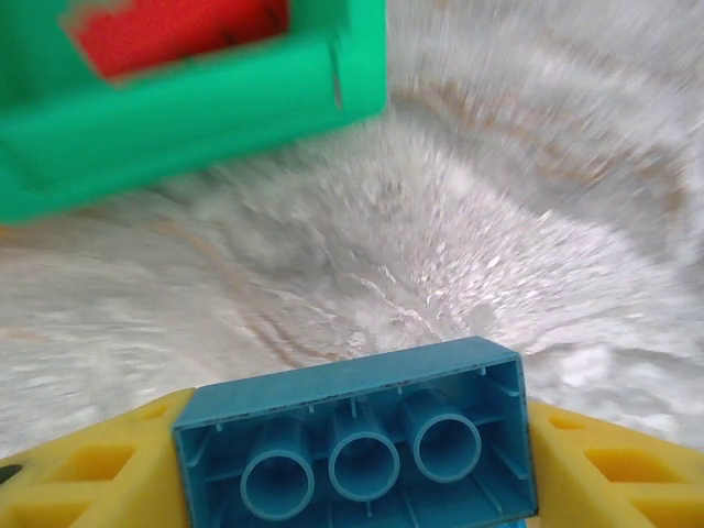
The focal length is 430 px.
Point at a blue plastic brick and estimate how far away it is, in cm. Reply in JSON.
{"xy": [409, 437], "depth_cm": 8.0}
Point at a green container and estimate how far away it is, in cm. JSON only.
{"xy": [84, 140], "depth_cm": 11.3}
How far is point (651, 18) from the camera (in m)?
0.183
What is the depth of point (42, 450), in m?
0.069
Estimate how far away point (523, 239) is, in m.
0.175
